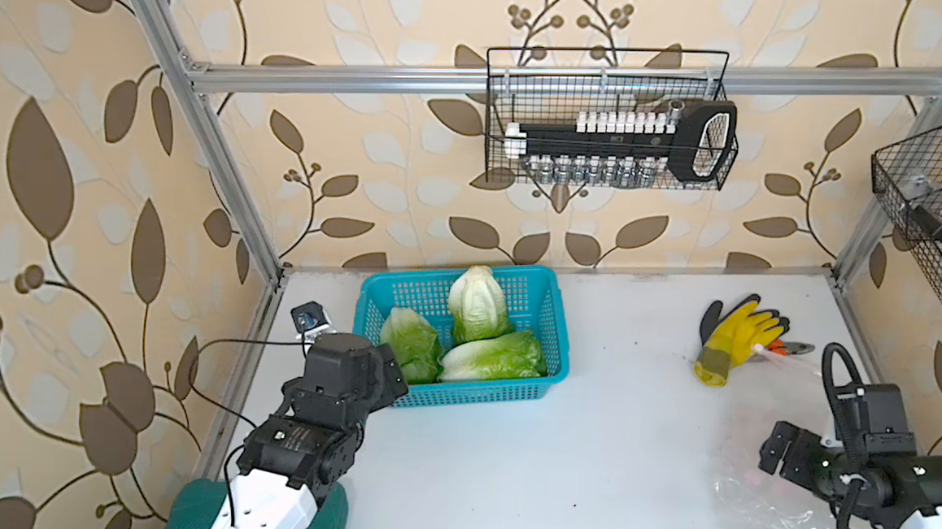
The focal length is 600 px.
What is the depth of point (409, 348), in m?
0.974
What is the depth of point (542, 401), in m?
1.049
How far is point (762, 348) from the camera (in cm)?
106.6
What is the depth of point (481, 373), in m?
0.968
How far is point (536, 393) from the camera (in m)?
1.002
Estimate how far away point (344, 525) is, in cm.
90.7
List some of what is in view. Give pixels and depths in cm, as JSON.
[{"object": "leafy green chinese cabbage", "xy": [514, 354], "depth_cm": 95.4}]
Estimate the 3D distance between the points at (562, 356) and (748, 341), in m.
0.361
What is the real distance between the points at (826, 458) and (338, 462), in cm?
52.8
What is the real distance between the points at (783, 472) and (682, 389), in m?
0.353
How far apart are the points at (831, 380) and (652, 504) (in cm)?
38.0
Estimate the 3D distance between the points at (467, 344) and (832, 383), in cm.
57.0
